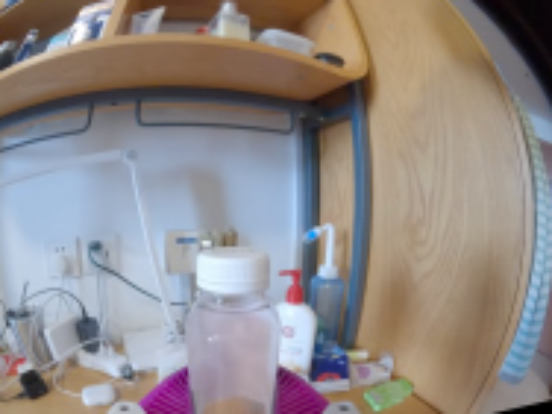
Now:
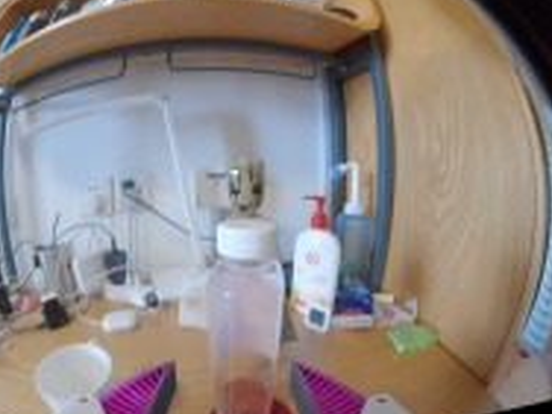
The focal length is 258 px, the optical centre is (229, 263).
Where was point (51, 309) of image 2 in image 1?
[29, 380]
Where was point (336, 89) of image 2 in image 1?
[310, 140]
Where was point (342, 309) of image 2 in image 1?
[318, 375]
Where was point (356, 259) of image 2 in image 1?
[330, 322]
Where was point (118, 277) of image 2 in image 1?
[92, 347]
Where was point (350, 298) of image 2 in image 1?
[326, 360]
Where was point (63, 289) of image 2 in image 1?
[37, 358]
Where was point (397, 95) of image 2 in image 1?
[378, 149]
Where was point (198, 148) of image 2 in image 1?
[167, 209]
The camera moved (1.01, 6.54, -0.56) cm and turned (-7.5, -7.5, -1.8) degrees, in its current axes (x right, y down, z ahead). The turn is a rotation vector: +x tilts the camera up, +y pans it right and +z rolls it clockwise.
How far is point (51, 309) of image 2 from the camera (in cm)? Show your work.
In image 1: (29, 380)
Lens distortion: too large to triangulate
Depth ≈ 35.8 cm
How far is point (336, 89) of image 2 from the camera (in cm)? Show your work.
In image 1: (310, 140)
Lens distortion: too large to triangulate
Depth ≈ 45.1 cm
